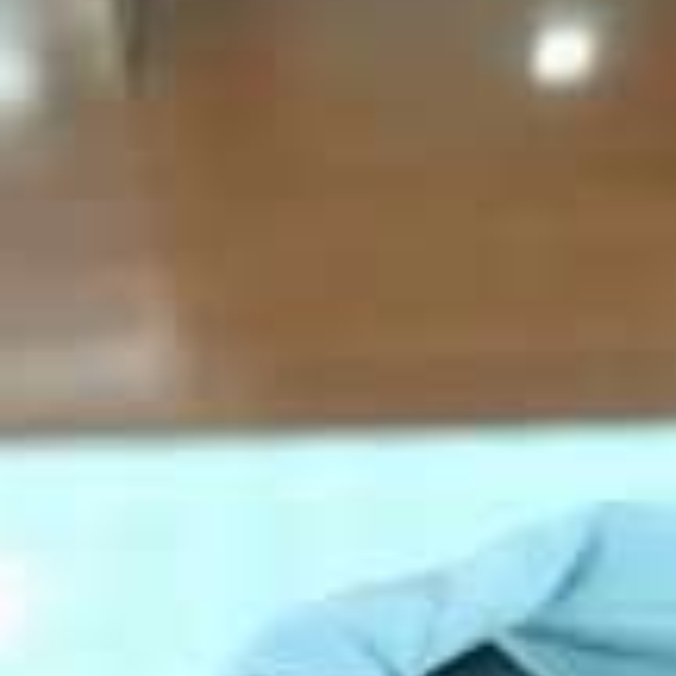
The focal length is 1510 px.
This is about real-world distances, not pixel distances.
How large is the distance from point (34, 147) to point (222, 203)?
0.170 m

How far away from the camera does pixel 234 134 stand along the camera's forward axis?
118.9 centimetres

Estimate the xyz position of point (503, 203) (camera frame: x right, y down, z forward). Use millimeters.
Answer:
(121, -98, 1103)

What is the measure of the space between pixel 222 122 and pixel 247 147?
0.044 meters

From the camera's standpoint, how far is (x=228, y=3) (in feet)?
4.426

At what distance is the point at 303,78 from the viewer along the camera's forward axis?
1.249m

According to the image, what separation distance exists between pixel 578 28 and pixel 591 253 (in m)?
0.318

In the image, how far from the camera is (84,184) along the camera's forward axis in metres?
1.142

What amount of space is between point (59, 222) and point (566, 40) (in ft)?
1.511

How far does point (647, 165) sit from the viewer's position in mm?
1132

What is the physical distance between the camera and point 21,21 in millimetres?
1336

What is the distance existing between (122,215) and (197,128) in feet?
0.411

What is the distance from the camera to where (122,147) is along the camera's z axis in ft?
3.871

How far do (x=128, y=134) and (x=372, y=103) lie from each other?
19.4 cm

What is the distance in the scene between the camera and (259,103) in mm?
1223

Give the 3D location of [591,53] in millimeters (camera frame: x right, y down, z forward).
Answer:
(211, -237, 1259)

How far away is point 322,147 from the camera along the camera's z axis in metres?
1.170

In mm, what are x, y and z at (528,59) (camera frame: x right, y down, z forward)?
(159, -231, 1257)
